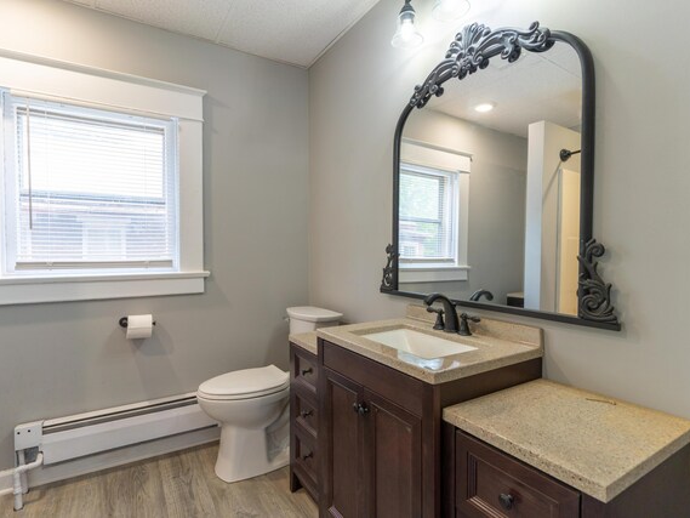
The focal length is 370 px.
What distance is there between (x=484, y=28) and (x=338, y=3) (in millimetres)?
920

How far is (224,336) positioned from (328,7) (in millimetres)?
2030

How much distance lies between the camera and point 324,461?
1.50 meters

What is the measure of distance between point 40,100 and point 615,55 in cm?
251

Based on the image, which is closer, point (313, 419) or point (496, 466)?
point (496, 466)

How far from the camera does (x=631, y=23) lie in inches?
41.3

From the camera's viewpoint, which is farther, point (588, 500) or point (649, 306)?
point (649, 306)

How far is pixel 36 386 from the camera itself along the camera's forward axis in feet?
6.30

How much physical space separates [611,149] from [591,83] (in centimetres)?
22

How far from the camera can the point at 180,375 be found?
2261mm

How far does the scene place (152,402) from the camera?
2148 millimetres

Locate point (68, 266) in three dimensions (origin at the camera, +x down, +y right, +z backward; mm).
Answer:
(40, -1508, -1999)

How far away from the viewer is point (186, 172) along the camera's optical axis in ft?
7.30

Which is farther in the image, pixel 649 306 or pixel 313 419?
pixel 313 419

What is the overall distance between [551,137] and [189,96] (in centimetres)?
199

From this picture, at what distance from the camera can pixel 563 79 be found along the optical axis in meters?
1.20

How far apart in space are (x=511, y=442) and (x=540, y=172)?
903 mm

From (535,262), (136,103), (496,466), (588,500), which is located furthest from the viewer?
(136,103)

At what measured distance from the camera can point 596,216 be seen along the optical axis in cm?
113

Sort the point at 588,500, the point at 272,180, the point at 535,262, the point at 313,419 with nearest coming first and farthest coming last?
the point at 588,500
the point at 535,262
the point at 313,419
the point at 272,180

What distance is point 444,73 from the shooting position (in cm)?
157

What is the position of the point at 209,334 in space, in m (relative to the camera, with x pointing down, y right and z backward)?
(0.48, -0.87, -2.35)

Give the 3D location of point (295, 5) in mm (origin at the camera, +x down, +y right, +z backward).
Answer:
(-1349, -266, -1956)
